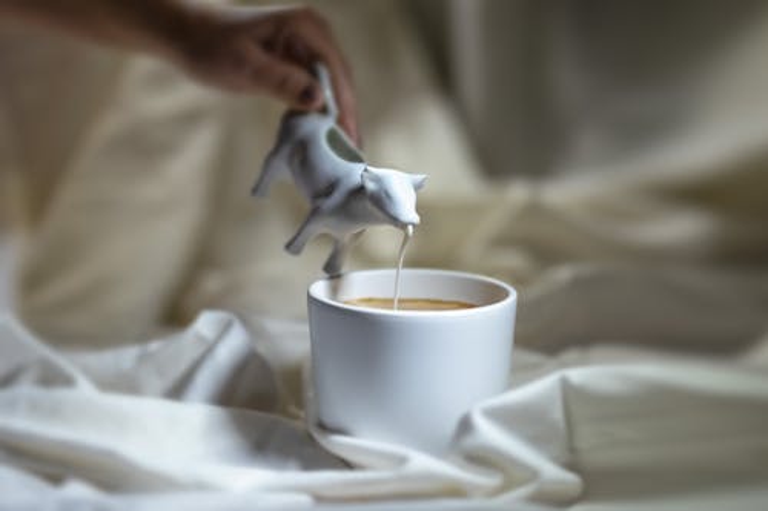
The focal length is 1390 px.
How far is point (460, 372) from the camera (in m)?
0.595
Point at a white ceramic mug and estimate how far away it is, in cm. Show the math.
Position in the image: (407, 355)
Edges: (312, 378), (513, 329)
Size in the image = sqrt((513 - 312)^2 + (378 - 329)^2) = 207 px
Actual size ≈ 8.9 cm
Distance from the camera = focal length * actual size / size in the image = 1390 * 8.9 / 207 = 59.8 cm
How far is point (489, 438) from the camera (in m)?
0.585
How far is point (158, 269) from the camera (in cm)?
92.2
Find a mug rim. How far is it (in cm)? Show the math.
Position in the image: (415, 312)
Edges: (307, 293), (516, 293)
Size in the image = 516 - 307 = 209 px
Actual size ≈ 9.3 cm
Distance from the camera = focal length * actual size / size in the image = 1390 * 9.3 / 209 = 61.9 cm
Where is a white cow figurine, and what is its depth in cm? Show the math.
Position in the image: (337, 181)
Edges: (283, 118), (398, 227)
Size in the image = sqrt((398 - 283)^2 + (227 - 118)^2) = 158 px
Actual size ≈ 7.1 cm
Distance from the camera = focal length * actual size / size in the image = 1390 * 7.1 / 158 = 62.5 cm
